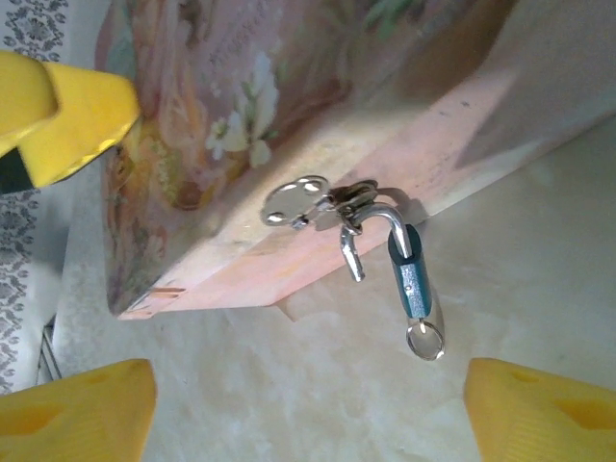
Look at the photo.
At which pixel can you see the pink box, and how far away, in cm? (289, 86), 9.3 cm
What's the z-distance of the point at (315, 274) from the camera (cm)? 17.9
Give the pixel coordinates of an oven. No oven in view.
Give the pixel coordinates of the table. (539, 250)
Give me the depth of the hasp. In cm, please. 10.1
